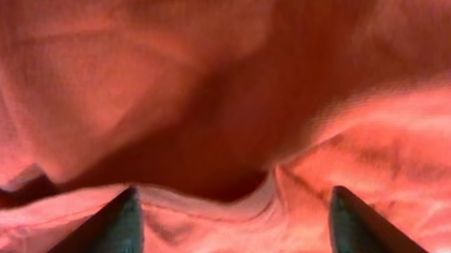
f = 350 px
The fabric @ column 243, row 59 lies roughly 4.4cm from the fingertips.
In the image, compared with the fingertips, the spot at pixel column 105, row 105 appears higher.
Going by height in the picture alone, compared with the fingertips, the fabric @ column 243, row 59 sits higher.
